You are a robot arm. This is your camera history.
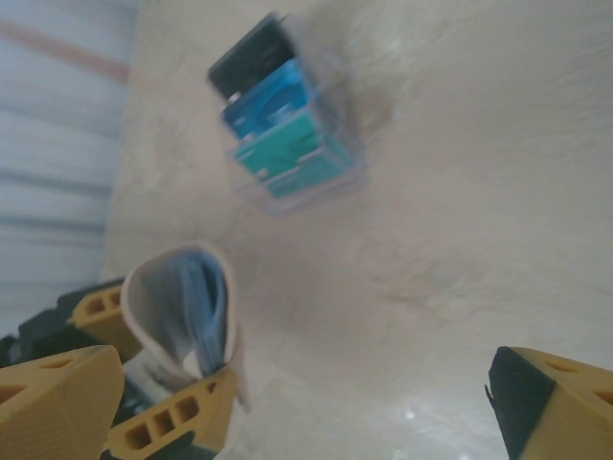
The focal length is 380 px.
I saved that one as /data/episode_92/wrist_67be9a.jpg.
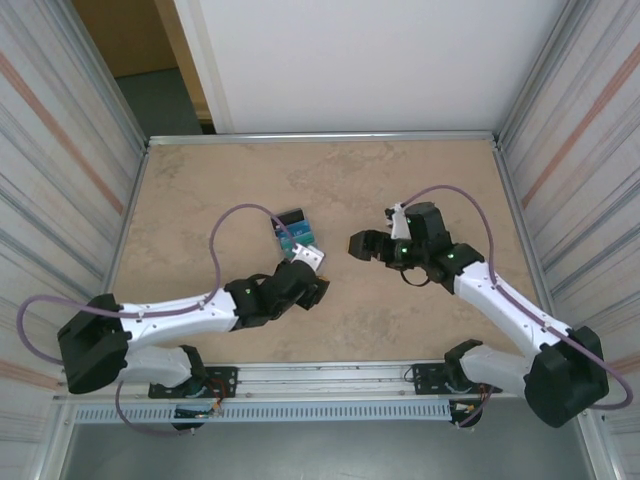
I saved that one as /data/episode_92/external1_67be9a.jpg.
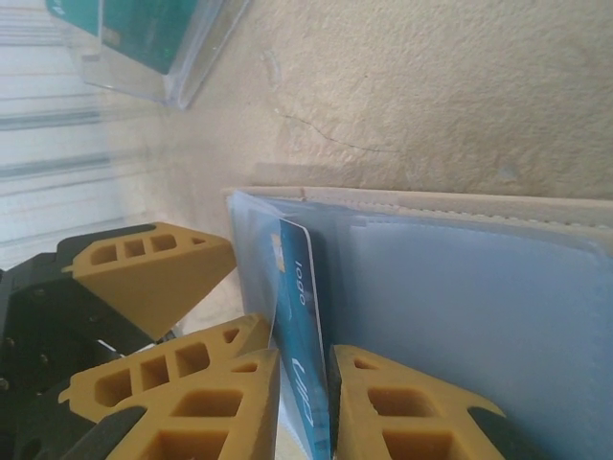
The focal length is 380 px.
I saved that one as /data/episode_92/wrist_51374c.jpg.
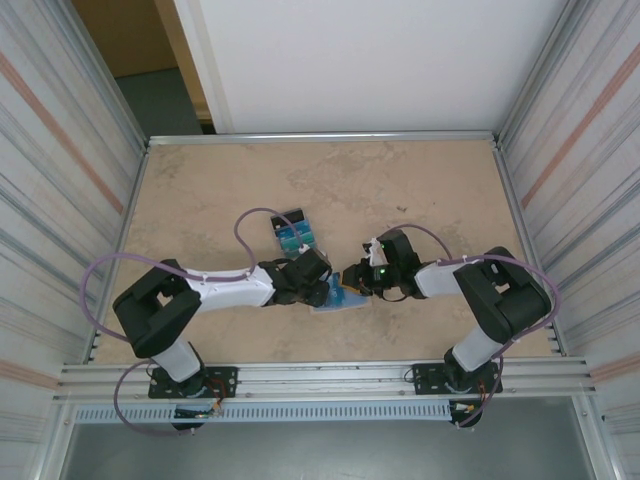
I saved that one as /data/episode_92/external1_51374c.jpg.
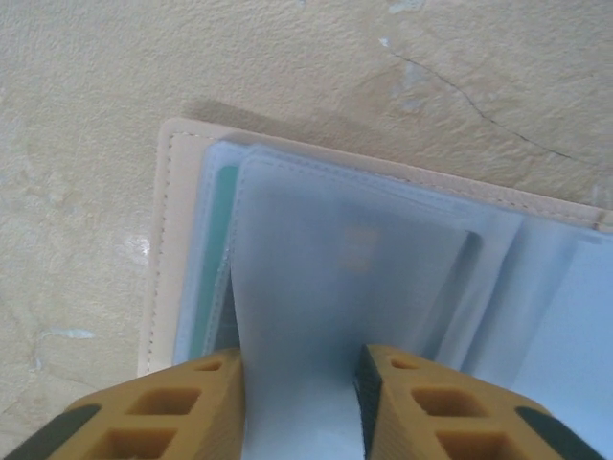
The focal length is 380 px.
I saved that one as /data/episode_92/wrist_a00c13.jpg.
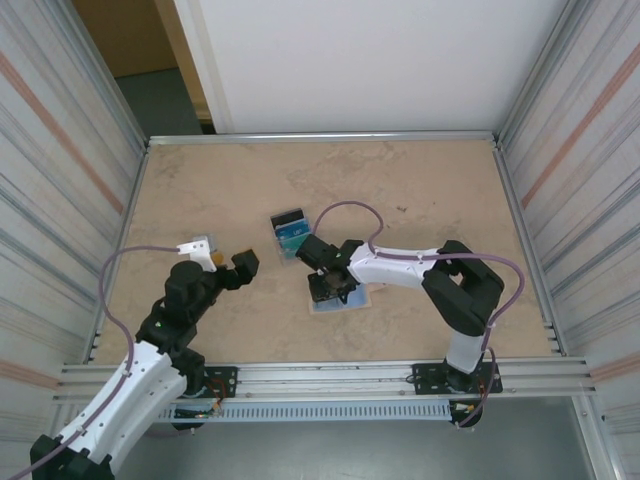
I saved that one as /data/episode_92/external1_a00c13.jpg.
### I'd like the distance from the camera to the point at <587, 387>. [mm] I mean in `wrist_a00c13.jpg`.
90

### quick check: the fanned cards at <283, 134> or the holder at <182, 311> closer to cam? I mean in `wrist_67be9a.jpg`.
holder

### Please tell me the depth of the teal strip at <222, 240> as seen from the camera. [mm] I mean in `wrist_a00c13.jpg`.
92

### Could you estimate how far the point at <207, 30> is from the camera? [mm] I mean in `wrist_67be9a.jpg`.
476

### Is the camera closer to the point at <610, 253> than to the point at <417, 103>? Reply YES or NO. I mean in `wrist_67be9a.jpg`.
YES

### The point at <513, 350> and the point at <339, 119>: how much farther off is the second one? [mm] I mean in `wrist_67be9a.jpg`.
188

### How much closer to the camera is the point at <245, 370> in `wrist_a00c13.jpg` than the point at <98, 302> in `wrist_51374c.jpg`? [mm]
63

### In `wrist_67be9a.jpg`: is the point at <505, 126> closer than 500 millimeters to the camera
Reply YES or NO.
YES

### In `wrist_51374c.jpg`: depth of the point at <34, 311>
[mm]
142

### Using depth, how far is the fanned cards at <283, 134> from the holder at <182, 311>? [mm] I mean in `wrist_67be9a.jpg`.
143

